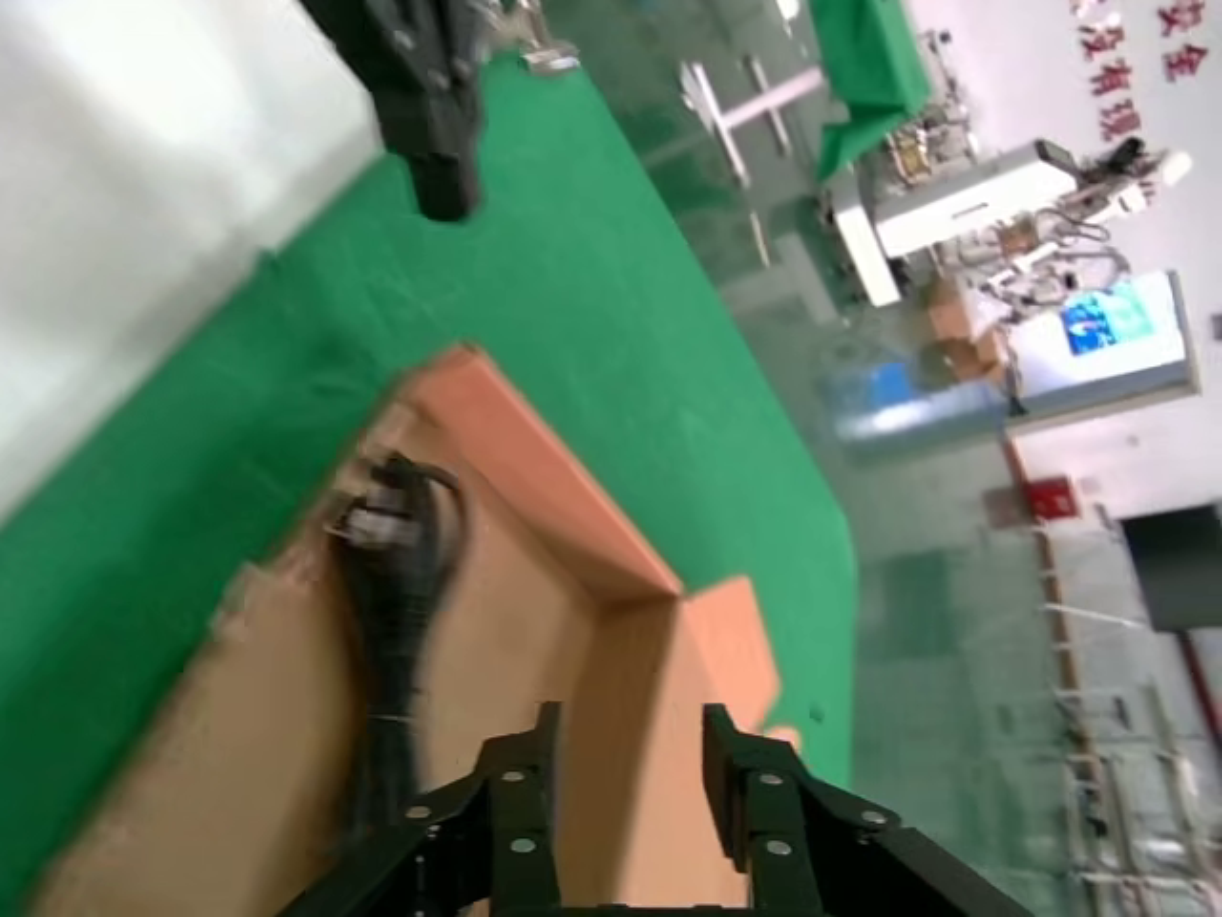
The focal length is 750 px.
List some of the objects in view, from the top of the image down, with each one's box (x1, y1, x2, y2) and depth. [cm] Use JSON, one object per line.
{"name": "green cloth", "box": [810, 0, 932, 180], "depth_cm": 303.2}
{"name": "green cloth", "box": [0, 65, 855, 913], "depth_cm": 49.3}
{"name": "cardboard box", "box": [926, 277, 1004, 386], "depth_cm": 574.3}
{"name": "monitor screen", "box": [1060, 281, 1155, 355], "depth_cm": 567.2}
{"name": "cardboard box", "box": [36, 350, 779, 917], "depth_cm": 24.2}
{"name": "black power cable", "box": [332, 455, 470, 844], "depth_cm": 28.8}
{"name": "red box", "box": [1025, 476, 1081, 522], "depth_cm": 626.4}
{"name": "black display screen", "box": [1121, 506, 1222, 630], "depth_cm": 534.3}

